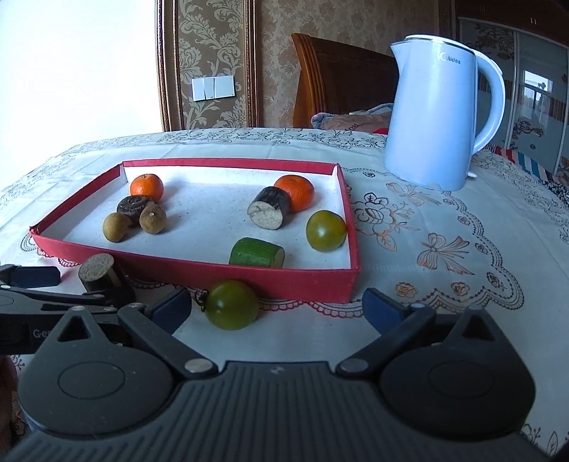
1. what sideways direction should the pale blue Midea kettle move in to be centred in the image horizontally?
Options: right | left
left
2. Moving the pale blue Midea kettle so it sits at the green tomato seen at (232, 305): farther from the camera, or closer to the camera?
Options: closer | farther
closer
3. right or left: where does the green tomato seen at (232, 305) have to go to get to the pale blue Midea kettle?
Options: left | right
right
